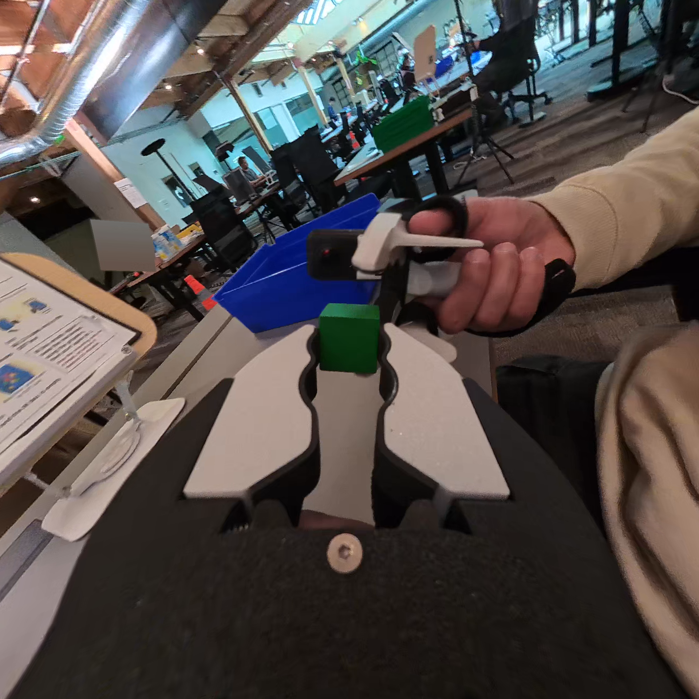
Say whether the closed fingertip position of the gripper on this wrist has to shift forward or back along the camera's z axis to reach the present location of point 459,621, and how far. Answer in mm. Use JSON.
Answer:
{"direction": "back", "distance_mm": 101}

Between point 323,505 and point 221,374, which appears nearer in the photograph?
point 323,505

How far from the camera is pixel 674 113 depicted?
181.9cm

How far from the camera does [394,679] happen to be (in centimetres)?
3.7

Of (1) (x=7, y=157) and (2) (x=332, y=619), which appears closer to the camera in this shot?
(2) (x=332, y=619)

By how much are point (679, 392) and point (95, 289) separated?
2.365 ft

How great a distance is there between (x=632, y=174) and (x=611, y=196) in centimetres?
3.0

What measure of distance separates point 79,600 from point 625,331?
1369 millimetres

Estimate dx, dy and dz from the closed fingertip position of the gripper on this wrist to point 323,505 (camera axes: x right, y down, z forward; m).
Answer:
(-0.021, 0.142, 0.106)

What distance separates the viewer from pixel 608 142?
1.96 meters

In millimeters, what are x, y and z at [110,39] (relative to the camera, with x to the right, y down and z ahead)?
(-2614, -3389, 3203)

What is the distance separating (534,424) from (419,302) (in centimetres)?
23.9

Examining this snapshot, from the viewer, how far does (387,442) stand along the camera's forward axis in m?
0.07

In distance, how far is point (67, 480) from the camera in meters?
0.52

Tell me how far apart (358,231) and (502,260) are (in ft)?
0.41

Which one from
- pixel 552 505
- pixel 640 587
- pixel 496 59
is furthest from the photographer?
pixel 496 59

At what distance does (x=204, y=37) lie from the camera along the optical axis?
4941mm

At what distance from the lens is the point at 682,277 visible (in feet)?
1.00

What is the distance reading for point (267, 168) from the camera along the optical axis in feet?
15.11

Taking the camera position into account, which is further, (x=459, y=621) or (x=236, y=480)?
(x=236, y=480)

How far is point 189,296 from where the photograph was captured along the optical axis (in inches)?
190.69

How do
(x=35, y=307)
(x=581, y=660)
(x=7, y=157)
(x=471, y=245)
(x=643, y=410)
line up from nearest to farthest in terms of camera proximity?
(x=581, y=660), (x=471, y=245), (x=643, y=410), (x=35, y=307), (x=7, y=157)

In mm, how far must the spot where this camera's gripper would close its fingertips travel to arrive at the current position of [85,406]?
422

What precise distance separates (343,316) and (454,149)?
424.1cm

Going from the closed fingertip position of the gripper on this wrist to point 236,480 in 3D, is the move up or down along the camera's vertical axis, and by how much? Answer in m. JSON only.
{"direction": "down", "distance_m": 0.038}

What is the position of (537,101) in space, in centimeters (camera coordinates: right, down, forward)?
(220.7, -290.8, 344.2)

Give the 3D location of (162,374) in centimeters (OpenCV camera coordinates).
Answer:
(-43.1, 5.8, 67.6)
